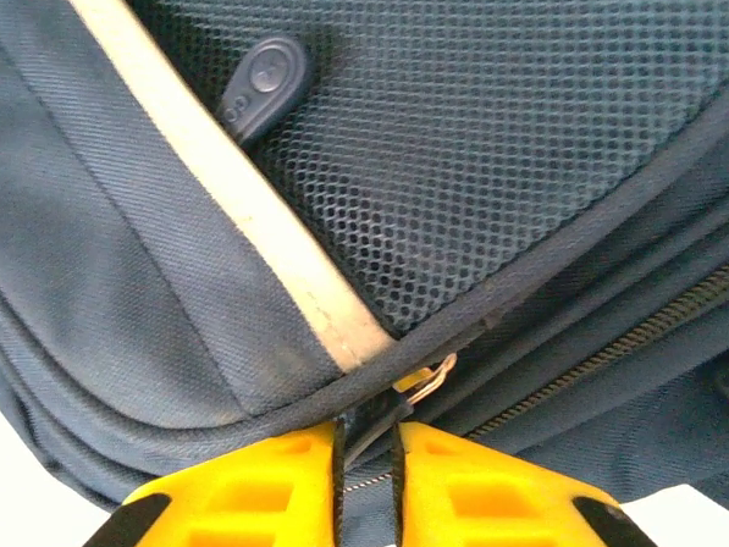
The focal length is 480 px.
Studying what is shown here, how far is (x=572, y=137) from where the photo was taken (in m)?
0.07

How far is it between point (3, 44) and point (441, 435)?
0.12 meters

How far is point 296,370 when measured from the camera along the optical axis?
8.3cm

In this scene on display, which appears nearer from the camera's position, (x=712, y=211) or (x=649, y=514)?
(x=712, y=211)

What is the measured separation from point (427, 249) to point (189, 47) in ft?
0.21

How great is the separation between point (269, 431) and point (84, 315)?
0.05 m

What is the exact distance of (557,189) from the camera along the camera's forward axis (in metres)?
0.07

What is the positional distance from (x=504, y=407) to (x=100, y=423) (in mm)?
88

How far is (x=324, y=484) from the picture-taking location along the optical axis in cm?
6.8

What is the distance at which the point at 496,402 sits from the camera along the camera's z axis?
0.364 ft

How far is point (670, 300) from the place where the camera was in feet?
0.33

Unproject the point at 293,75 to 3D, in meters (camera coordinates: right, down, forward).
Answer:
(-0.012, -0.034, 0.083)

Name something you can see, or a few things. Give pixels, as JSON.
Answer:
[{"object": "small metal ring", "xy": [443, 369]}]

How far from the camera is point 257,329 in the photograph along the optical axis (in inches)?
3.38

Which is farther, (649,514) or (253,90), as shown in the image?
(649,514)

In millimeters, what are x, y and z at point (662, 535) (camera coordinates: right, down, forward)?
(90, 79, 144)

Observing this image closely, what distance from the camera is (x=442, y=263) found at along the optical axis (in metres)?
0.08
